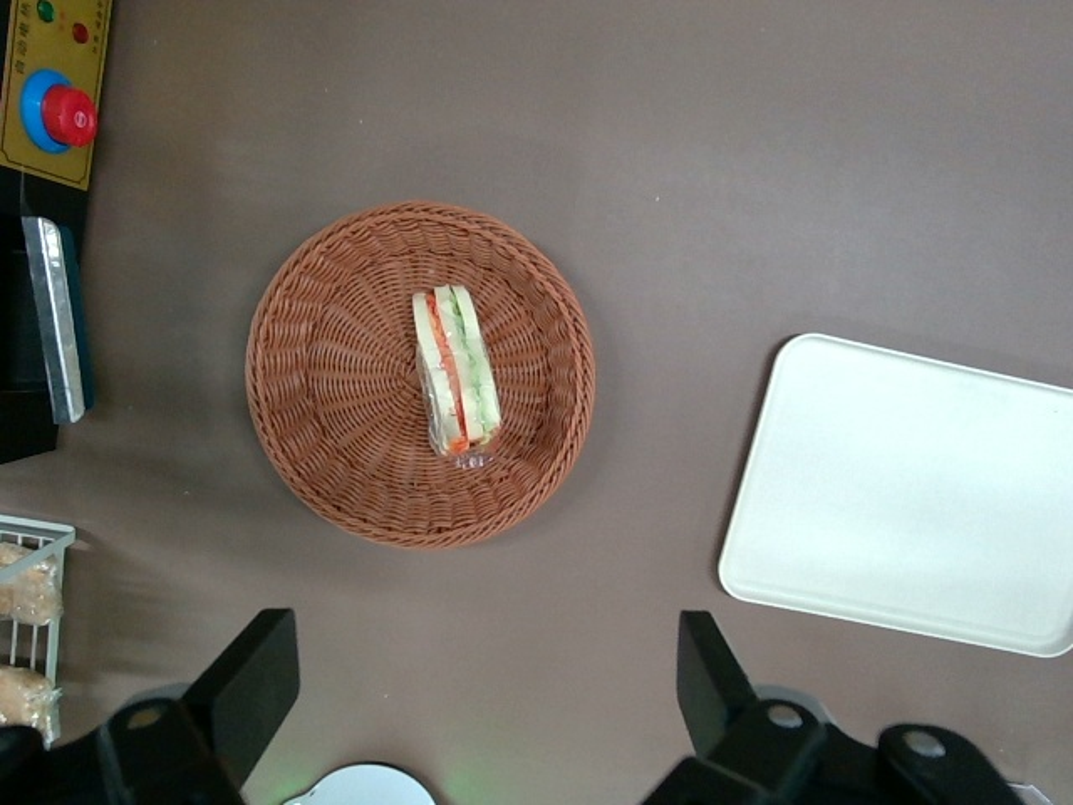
[request] If the wedge at x=456, y=371 marks the destination, how far should the weave at x=321, y=384 travel left/right, up/down and forward/back as the camera sees it? In inches, please.
[reply] 5.2 inches right / 0.3 inches up / 2.9 inches back.
[request] Hey, quick question: would the weave at x=321, y=384 be narrow enough for the gripper if the fingers open to 30 inches?
[reply] Yes.
